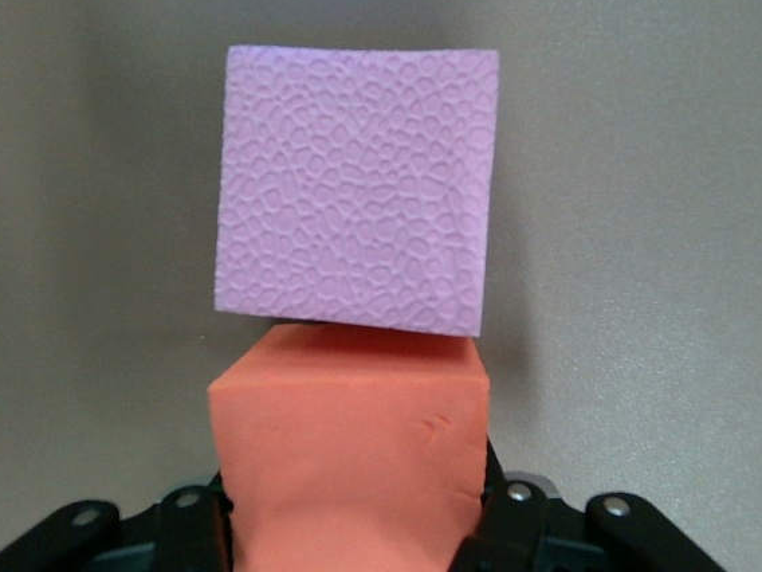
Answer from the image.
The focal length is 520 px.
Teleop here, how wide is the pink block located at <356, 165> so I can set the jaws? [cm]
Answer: 5.9 cm
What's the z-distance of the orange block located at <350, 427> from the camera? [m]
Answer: 0.112 m
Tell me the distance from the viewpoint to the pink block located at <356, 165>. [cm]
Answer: 11.1 cm
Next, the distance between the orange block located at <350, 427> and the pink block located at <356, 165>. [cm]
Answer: 5.6 cm
